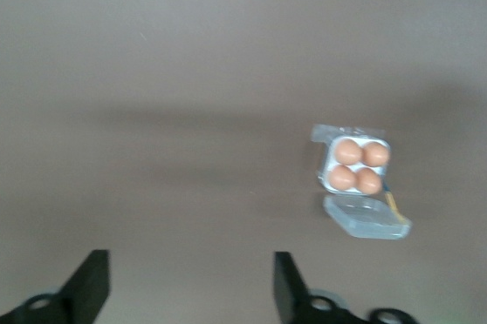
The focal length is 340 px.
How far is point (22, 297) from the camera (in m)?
0.58
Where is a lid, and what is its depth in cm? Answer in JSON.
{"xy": [366, 218], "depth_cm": 51.1}
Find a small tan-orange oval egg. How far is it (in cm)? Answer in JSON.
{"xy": [341, 177], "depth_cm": 54.1}
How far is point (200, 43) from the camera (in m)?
0.50
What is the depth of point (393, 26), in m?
0.53
